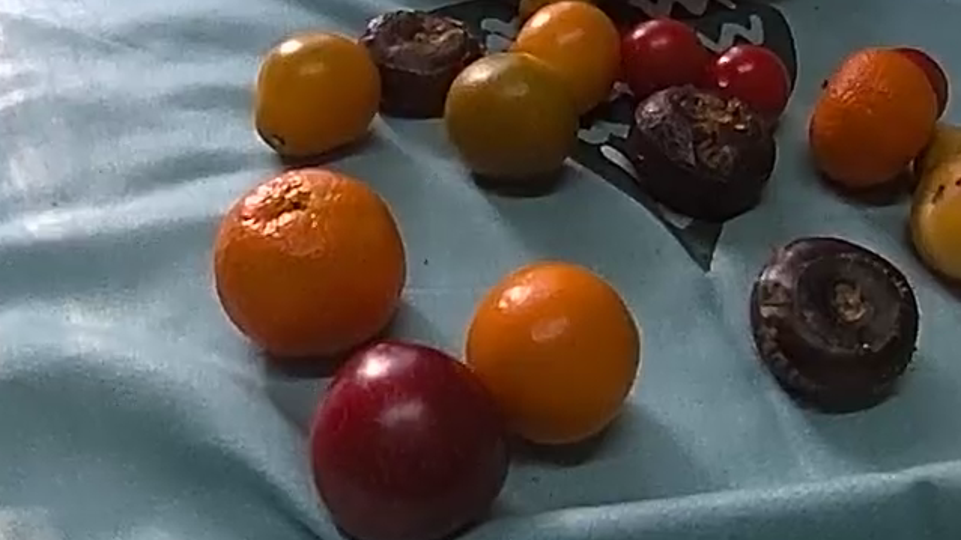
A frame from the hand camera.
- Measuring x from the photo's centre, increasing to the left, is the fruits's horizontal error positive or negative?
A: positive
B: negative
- A: positive
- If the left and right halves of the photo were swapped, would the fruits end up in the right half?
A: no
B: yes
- B: yes
